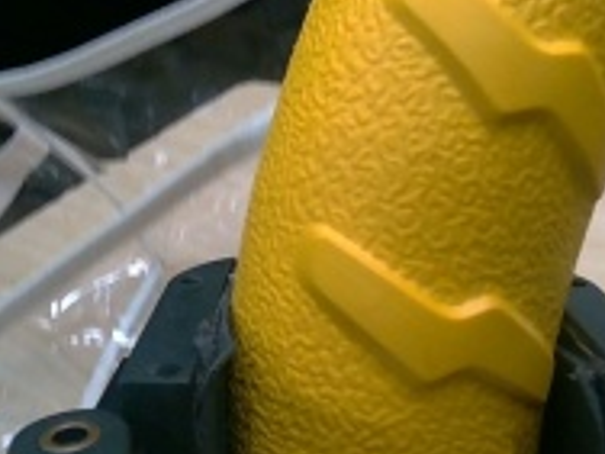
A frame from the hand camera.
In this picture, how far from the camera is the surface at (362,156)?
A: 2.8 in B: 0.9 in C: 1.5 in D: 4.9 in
A
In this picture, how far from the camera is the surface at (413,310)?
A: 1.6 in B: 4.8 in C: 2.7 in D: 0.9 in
C
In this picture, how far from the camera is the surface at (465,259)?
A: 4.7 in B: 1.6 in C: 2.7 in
C
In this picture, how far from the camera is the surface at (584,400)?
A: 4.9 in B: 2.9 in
B
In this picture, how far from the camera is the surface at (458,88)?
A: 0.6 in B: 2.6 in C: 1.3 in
B
